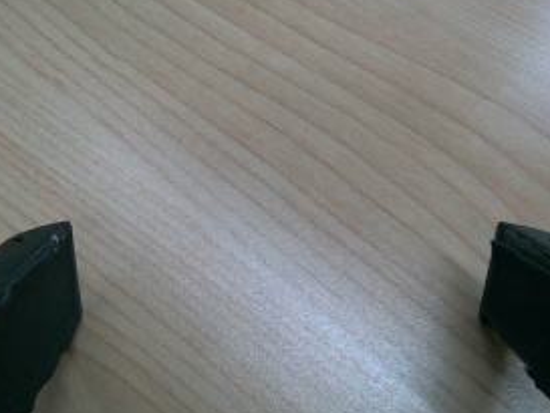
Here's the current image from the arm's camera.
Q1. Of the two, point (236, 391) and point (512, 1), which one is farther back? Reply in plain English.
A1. Depth comparison of point (236, 391) and point (512, 1): the farther is point (512, 1).

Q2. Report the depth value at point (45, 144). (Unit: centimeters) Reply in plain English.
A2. Relative to the camera, point (45, 144) sits at a depth of 12 cm.

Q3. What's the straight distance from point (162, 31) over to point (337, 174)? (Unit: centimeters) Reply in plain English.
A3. The actual distance between point (162, 31) and point (337, 174) is close to 7 cm.

